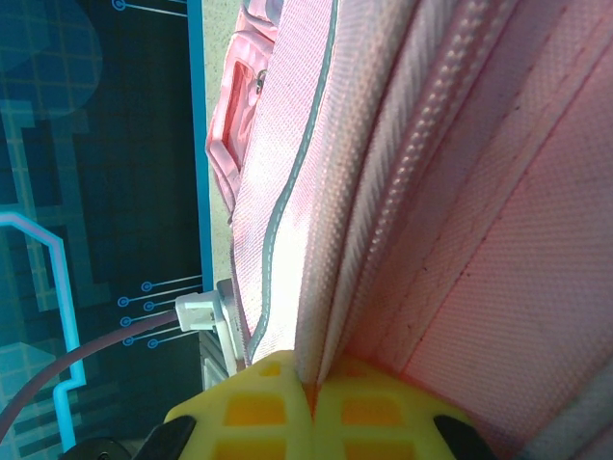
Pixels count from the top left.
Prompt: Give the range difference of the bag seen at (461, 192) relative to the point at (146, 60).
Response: -19.8 inches

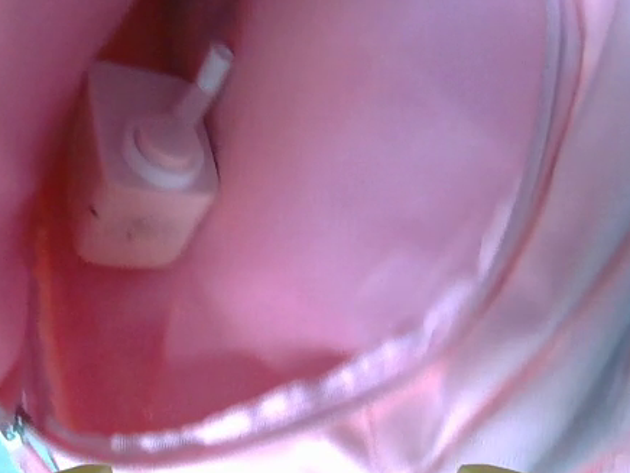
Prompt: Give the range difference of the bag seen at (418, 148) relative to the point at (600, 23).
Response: 1.1 inches

